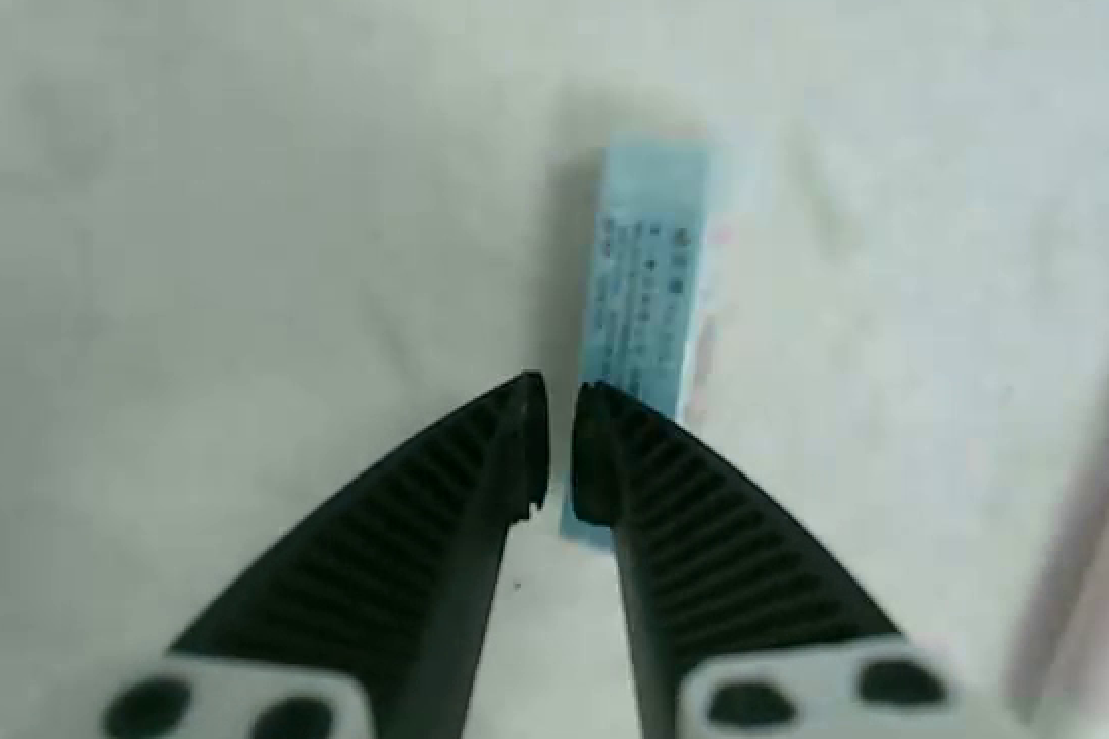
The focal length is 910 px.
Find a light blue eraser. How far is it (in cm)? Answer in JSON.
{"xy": [643, 297], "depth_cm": 13.6}
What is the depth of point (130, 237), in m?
0.143
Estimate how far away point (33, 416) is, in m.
0.147
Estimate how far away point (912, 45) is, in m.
0.140
